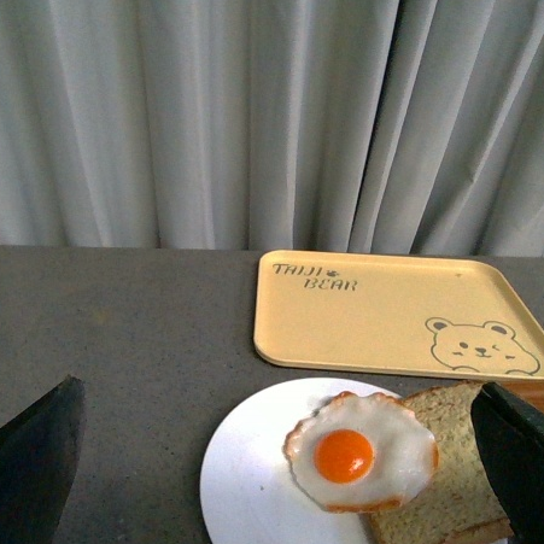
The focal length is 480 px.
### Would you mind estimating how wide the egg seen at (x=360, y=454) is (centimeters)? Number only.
9.4

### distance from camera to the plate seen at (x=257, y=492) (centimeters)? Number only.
35.2

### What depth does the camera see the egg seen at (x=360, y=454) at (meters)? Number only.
0.330

